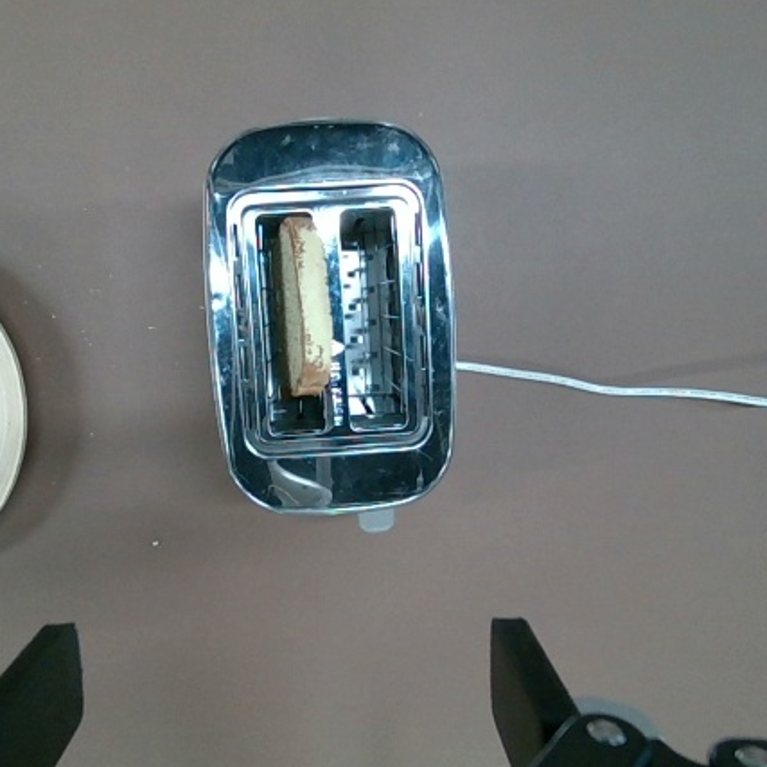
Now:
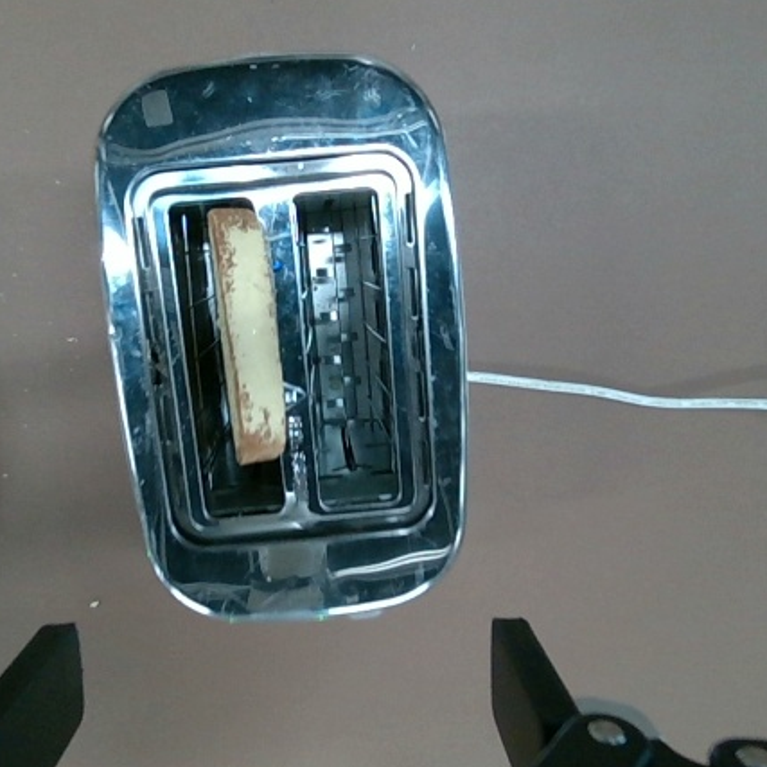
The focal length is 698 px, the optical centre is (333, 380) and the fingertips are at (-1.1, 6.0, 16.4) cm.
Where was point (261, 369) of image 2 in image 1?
[319, 319]
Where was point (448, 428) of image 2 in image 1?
[441, 374]
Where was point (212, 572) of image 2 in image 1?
[272, 473]
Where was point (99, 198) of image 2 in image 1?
[208, 210]
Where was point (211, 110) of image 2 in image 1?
[287, 154]
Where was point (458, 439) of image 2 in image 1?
[449, 383]
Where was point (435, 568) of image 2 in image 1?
[431, 476]
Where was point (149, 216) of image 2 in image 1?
[241, 223]
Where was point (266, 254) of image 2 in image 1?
[323, 247]
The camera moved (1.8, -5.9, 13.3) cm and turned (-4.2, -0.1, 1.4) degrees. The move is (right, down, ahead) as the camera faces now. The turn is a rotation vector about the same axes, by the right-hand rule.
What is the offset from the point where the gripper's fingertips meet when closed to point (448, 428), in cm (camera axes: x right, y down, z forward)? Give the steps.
Same point in image 1: (441, 374)
Lens distortion: small
With the camera's turn undone = (441, 374) rotated by (4.2, 0.1, -1.4) degrees = (442, 320)
Shift in y = 320 - 428 = -108 px
Pixels from centre = 320 - 380 = -60 px
Depth = (focal length × move down - pixels from centre × move ahead) / shift = (698 × (-5.9) - (-60) × 13.3) / (-108) = (-4118.2 - (-798)) / (-108) = -3320.2 / (-108) = 30.7 cm
Right of the camera = (x - centre x) × depth / focal length = (448 - 333) × 30.7 / 698 = 5.1 cm
Down from the camera = (y - centre y) × depth / focal length = (428 - 380) × 30.7 / 698 = 2.1 cm
From the fingertips = (right, down, depth) - fingertips = (5.1, 2.1, 30.7) - (-1.1, 6.0, 16.4) = (6.2, -3.9, 14.3) cm
Is that point where the fingertips would close? no
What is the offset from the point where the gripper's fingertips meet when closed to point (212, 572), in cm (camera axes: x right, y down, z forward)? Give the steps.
Same point in image 1: (272, 473)
Lens distortion: small
With the camera's turn undone = (272, 473) rotated by (4.2, 0.1, -1.4) degrees = (275, 423)
Shift in y = 423 - 572 = -149 px
Pixels from centre = 423 - 380 = 43 px
Depth = (focal length × move down - pixels from centre × move ahead) / shift = (698 × (-5.9) - 43 × 13.3) / (-149) = (-4118.2 - 571.9) / (-149) = -4690.1 / (-149) = 31.5 cm
Right of the camera = (x - centre x) × depth / focal length = (212 - 333) × 31.5 / 698 = -5.5 cm
Down from the camera = (y - centre y) × depth / focal length = (572 - 380) × 31.5 / 698 = 8.7 cm
From the fingertips = (right, down, depth) - fingertips = (-5.5, 8.7, 31.5) - (-1.1, 6.0, 16.4) = (-4.4, 2.7, 15.1) cm
Is that point where the fingertips would close? no
